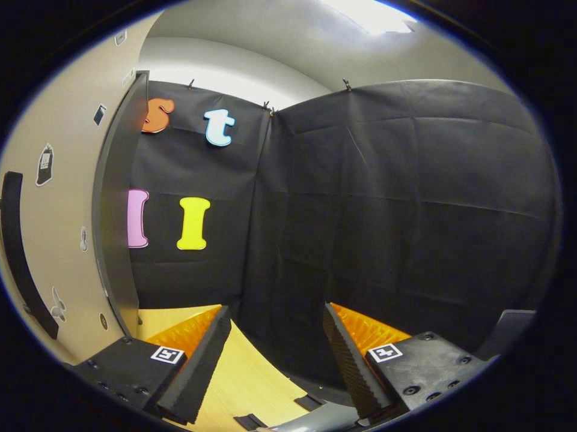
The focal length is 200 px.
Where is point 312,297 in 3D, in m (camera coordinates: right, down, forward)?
(0.112, 0.411, 0.778)

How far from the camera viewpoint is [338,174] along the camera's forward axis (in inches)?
30.68

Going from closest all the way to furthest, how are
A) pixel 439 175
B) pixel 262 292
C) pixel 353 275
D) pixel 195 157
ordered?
pixel 439 175 < pixel 353 275 < pixel 195 157 < pixel 262 292

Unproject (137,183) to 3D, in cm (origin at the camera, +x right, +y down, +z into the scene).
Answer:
(-68.5, -17.3, 66.8)

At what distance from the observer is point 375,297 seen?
0.60m

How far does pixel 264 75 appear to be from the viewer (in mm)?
1187

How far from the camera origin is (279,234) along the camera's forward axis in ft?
3.16

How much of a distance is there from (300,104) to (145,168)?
3.111 ft

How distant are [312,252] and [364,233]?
0.824 ft

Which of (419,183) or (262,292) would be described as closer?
(419,183)

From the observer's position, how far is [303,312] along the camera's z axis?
0.80m

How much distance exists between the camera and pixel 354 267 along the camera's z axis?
67.8cm

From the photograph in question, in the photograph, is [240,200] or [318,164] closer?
[318,164]

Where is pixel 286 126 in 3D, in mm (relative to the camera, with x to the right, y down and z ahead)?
(-6, -603, 1033)

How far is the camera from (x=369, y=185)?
681mm

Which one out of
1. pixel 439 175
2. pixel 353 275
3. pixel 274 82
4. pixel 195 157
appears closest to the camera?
pixel 439 175

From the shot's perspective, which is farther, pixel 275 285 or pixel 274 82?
pixel 274 82

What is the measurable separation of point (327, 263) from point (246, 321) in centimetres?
78.7

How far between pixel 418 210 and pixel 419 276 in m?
0.25

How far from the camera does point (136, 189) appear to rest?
66.5 cm

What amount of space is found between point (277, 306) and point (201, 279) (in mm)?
444

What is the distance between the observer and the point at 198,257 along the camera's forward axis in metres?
0.90

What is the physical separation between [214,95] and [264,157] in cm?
55.6
